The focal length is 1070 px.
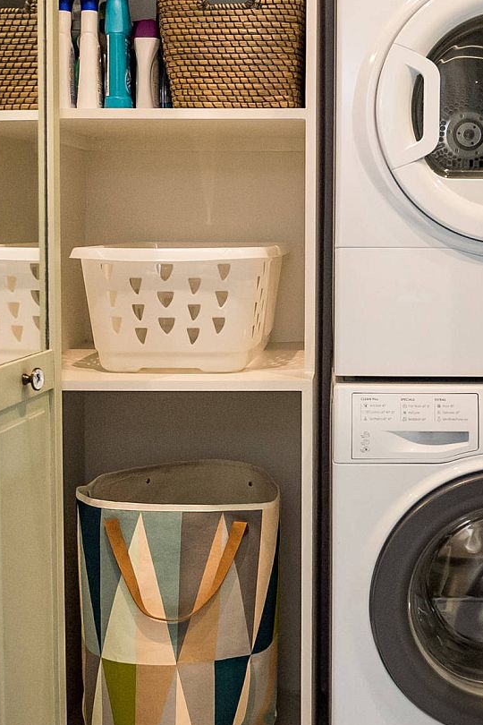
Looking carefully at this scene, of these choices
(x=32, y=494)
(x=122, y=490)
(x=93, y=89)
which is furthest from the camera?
(x=122, y=490)

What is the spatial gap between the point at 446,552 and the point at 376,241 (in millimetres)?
608

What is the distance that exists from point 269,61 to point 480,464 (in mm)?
887

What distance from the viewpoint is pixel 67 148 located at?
95.3 inches

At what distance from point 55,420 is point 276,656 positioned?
0.86m

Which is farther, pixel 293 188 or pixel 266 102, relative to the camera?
pixel 293 188

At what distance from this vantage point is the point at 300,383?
80.8 inches

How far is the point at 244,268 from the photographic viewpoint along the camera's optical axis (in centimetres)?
211

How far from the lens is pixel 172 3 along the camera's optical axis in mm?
2110

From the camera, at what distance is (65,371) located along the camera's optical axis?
2.22 metres

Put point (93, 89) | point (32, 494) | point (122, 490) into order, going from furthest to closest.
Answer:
1. point (122, 490)
2. point (93, 89)
3. point (32, 494)

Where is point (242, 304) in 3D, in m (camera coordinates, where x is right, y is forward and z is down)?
(0.00, 2.13, -0.12)

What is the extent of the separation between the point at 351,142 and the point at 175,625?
1010 mm

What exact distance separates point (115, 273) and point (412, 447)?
671 mm

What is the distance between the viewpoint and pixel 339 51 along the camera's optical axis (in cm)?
188

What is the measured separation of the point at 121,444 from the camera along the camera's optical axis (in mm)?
2699

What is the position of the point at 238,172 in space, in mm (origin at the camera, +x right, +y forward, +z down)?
(-7, 2572, -463)

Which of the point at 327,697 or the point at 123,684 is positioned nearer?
the point at 123,684

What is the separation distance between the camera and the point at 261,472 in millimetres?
2511

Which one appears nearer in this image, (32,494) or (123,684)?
(32,494)

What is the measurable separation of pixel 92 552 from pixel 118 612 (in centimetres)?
13

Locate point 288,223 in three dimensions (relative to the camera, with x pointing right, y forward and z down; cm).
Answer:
(11, 259, -34)

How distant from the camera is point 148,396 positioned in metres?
2.67
